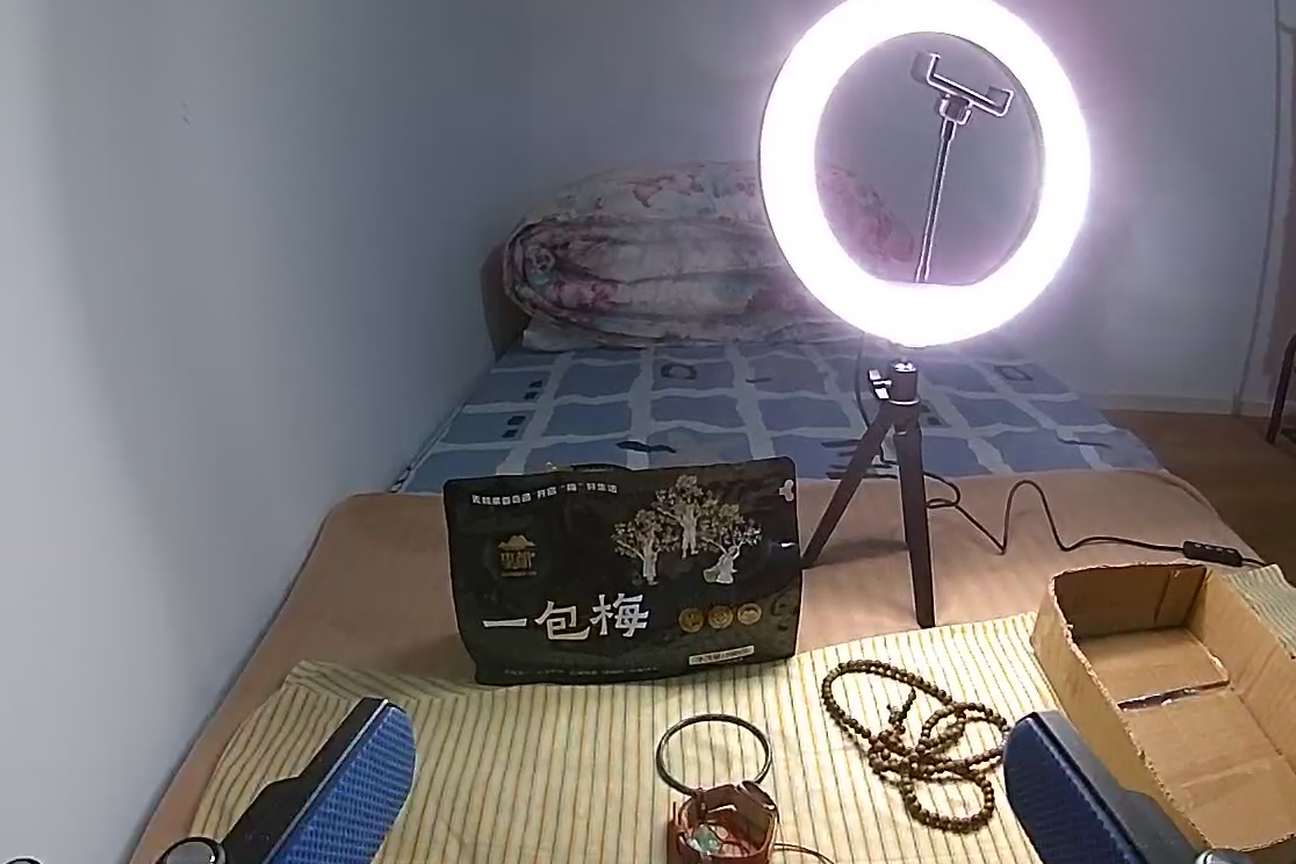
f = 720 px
longest side of the black snack bag at 598,573: 23 centimetres
distance between the tripod at 895,389 and the cardboard box at 1166,672: 31 centimetres
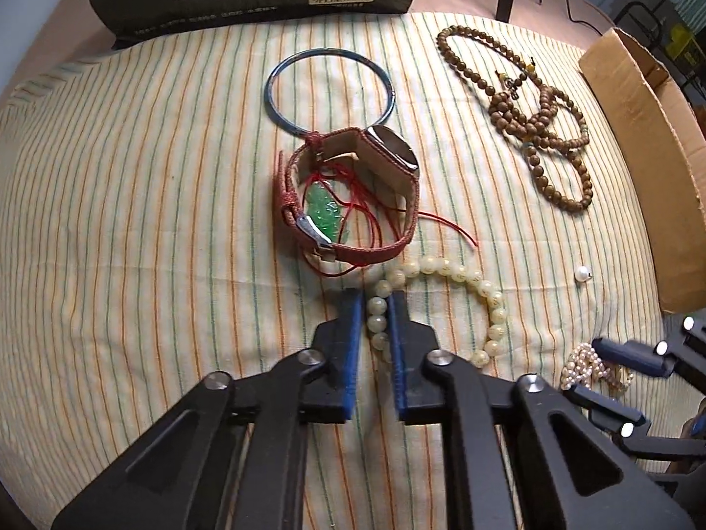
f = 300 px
distance between the striped cloth at 139,265 and the red-strap watch at 378,146: 12 centimetres
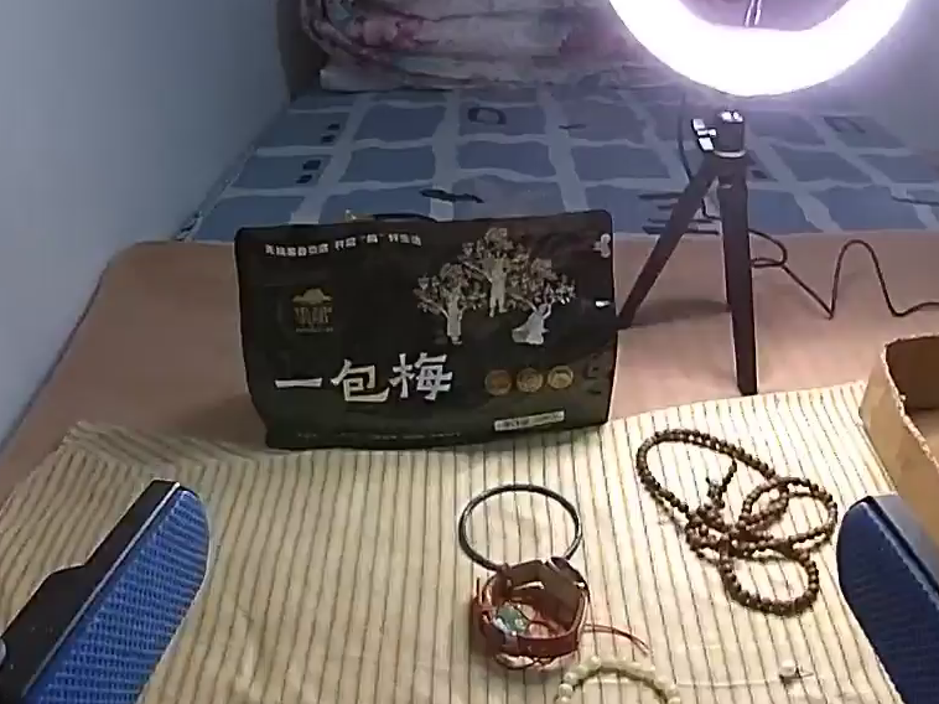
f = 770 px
distance between the black snack bag at 411,330 and the tripod at 721,134: 25 centimetres
